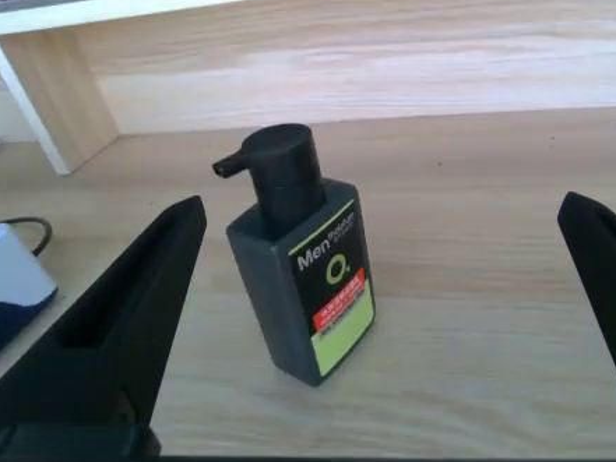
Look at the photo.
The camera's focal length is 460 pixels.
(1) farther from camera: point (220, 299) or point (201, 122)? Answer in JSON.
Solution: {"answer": "point (201, 122)"}
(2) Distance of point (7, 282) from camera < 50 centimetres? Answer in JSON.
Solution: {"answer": true}
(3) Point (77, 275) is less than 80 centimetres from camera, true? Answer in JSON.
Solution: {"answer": true}
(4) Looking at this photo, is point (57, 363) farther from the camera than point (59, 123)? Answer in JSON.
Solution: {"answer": false}
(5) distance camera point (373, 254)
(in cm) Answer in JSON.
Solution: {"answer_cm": 34.6}
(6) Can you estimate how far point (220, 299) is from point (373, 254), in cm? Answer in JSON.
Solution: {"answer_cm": 11.7}
